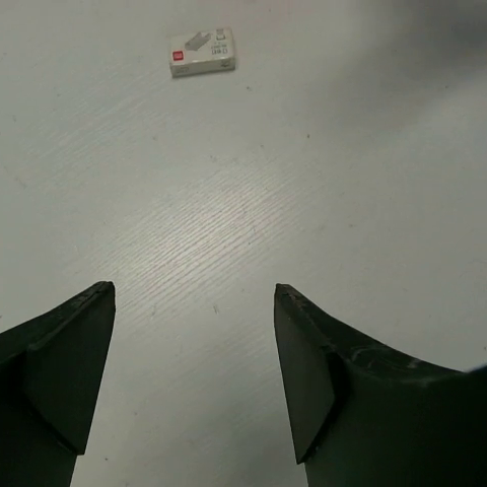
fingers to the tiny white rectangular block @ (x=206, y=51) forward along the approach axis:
10.0 inches.
